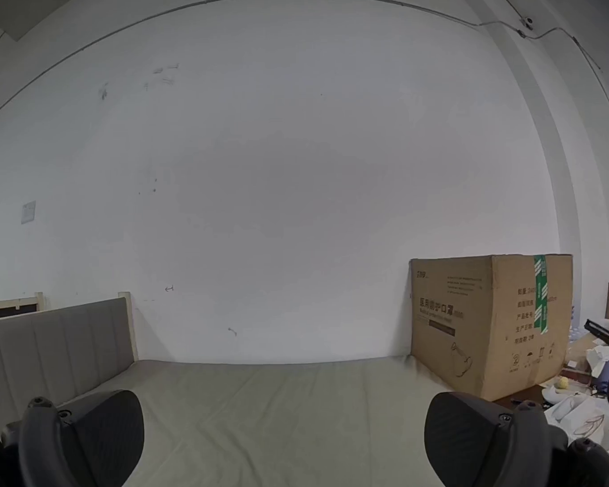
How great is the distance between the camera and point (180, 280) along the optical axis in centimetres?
118.3

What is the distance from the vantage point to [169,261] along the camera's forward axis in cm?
119.0

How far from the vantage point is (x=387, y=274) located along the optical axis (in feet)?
4.029

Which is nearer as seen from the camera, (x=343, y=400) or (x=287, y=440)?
(x=287, y=440)

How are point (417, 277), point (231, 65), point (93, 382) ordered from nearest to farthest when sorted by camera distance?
point (93, 382) < point (417, 277) < point (231, 65)

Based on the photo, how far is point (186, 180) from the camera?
1.236m

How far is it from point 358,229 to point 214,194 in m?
0.744

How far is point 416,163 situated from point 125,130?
175.0 cm

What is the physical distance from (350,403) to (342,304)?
1.747 ft

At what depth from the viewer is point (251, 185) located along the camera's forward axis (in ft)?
4.089

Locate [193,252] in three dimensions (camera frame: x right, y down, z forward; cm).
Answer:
(-56.0, 3.8, 120.1)

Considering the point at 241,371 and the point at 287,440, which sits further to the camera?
the point at 241,371

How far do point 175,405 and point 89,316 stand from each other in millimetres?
557

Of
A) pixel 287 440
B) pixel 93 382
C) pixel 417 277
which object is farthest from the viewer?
pixel 417 277

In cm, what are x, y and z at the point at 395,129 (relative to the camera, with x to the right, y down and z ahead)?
(51.6, -65.5, 130.6)

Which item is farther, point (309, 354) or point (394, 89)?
point (394, 89)

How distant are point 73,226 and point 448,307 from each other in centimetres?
208.3

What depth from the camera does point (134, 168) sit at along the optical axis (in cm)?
122.7

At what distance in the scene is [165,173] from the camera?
1.235 meters

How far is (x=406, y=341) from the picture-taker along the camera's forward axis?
3.926 ft

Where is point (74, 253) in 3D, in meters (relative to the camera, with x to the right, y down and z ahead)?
(-1.427, 0.021, 1.148)

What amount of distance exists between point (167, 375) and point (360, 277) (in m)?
1.040

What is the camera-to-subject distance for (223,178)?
1.245m
